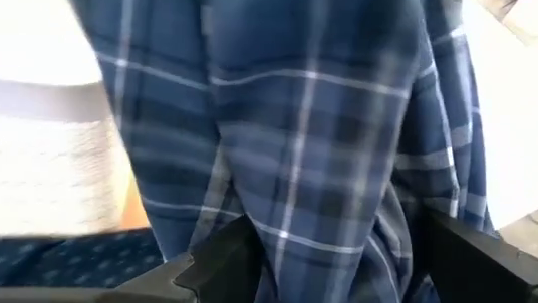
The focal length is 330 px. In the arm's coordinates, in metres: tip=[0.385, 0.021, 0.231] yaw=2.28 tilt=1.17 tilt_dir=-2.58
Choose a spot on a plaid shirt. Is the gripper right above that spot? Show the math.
Plaid shirt: pixel (317, 189)
Spot straight below the gripper: (343, 225)
Gap right in the picture ≈ -0.018 m
Gap up in the picture ≈ -0.011 m (as if seen from straight overhead; perspective puts the point's pixel above the landing spot)
Picture right, in the arm's axes = (cos(yaw), sin(yaw)) = (cos(2.28), sin(2.28)) = (-0.651, 0.759)
Picture up, in the arm's axes = (-sin(yaw), cos(yaw)) = (-0.759, -0.651)
Move = gap right * picture right + gap up * picture up = -0.018 * (-0.651, 0.759) + (-0.011) * (-0.759, -0.651) = (0.020, -0.007) m
Goal = tip + move = (0.385, 0.021) + (0.020, -0.007) = (0.405, 0.014) m
Distance to move = sqrt(0.020^2 + (-0.007)^2) = 0.021 m
Lined up (within 0.02 m)? 0.021 >= 0.02, so no
